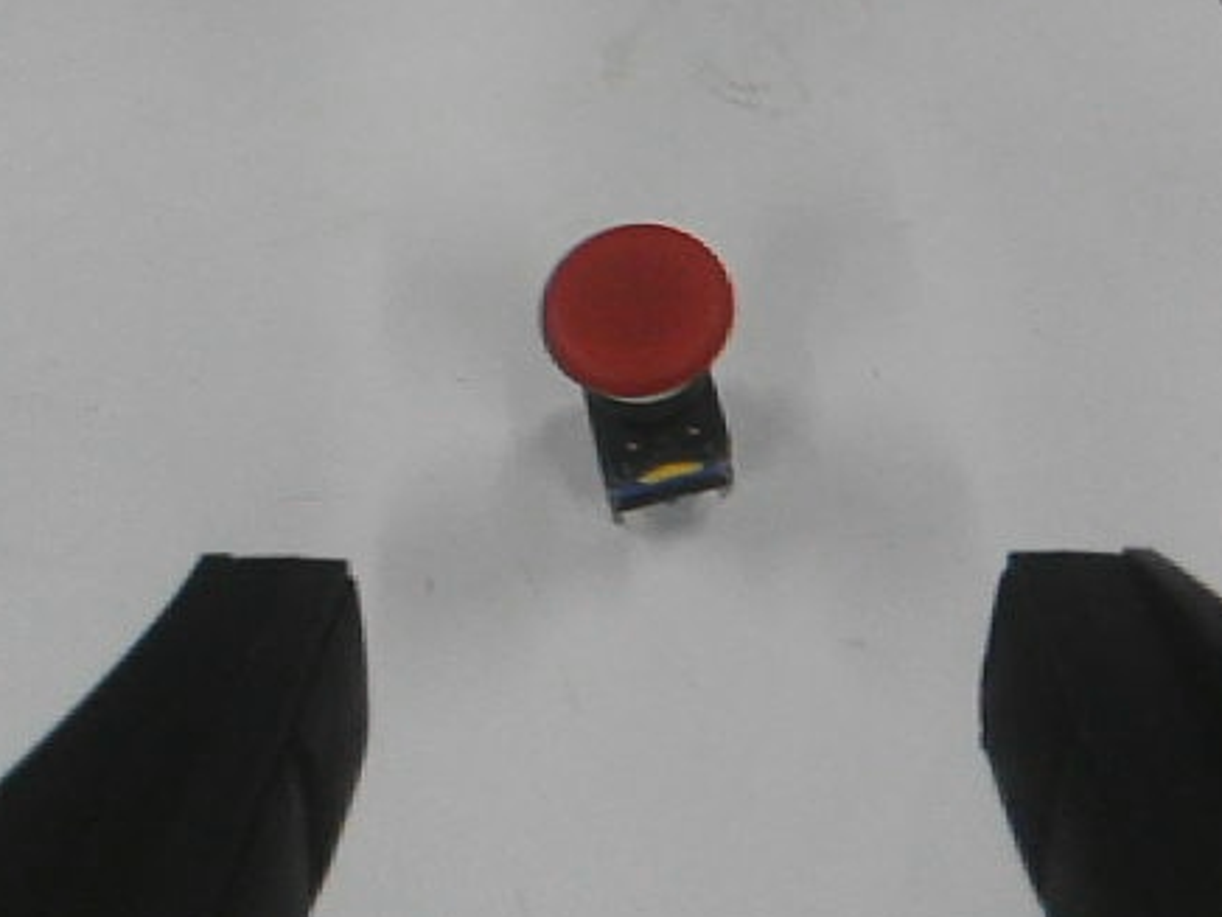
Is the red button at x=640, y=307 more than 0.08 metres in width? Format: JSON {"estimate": false}
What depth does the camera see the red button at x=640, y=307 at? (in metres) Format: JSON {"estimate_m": 0.271}
